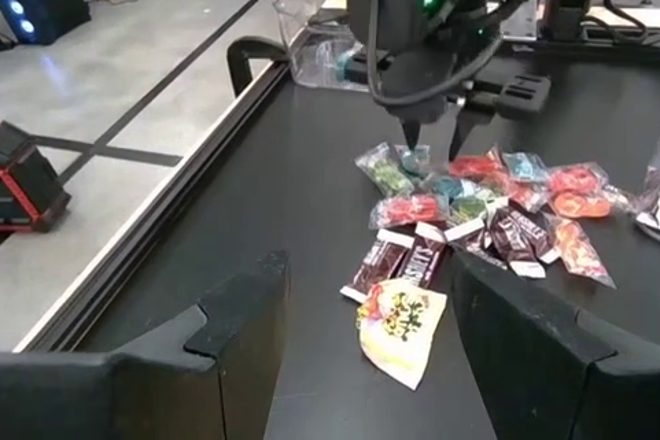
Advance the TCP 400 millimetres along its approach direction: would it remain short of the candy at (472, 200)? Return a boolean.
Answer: false
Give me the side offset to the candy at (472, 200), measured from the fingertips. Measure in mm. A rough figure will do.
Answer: right by 115 millimetres
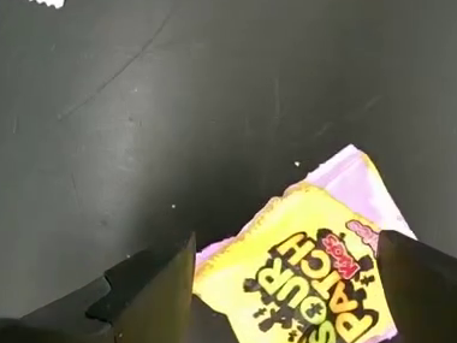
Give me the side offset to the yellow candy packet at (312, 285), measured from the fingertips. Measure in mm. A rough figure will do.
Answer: right by 7 millimetres
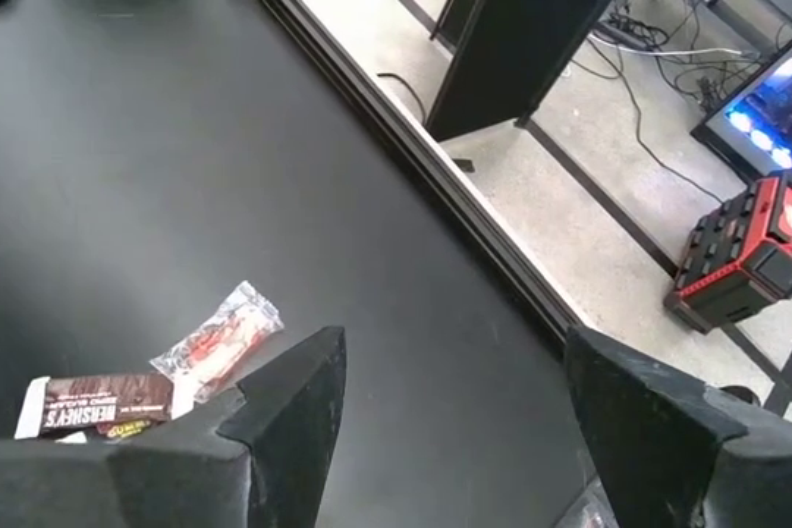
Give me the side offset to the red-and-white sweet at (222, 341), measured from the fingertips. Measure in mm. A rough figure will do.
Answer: left by 122 millimetres
